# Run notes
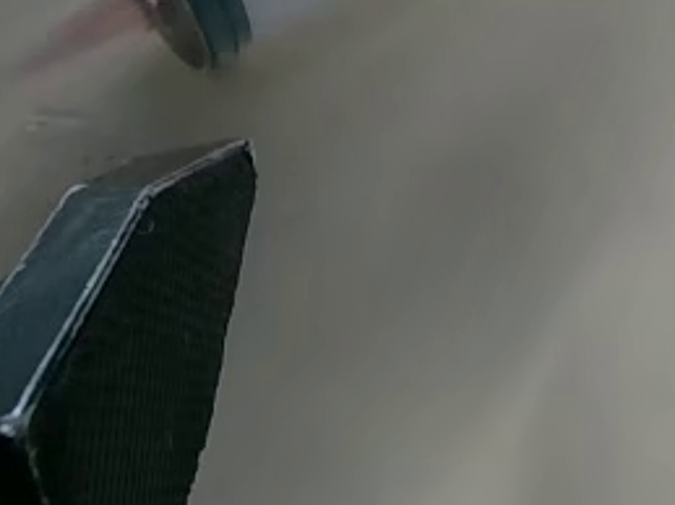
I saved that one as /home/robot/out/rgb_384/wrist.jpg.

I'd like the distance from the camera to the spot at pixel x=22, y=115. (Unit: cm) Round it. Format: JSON {"answer_cm": 21}
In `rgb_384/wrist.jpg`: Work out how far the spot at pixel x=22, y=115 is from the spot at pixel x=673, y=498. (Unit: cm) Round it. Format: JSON {"answer_cm": 14}
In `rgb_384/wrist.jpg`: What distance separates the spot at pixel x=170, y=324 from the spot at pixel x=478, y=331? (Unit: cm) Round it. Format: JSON {"answer_cm": 11}
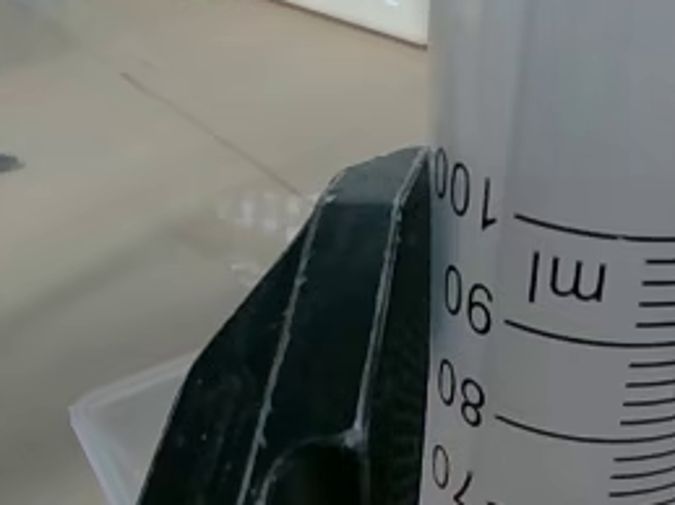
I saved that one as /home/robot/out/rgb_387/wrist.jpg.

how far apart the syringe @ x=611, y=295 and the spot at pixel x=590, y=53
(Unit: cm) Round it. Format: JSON {"answer_cm": 2}
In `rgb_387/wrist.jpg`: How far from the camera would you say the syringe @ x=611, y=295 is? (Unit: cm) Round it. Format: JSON {"answer_cm": 8}
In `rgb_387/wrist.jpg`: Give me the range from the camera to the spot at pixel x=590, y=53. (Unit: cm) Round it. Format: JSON {"answer_cm": 7}
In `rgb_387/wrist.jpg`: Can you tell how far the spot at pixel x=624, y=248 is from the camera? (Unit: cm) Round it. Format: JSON {"answer_cm": 8}
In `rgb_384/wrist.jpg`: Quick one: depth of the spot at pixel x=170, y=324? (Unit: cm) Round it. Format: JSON {"answer_cm": 8}
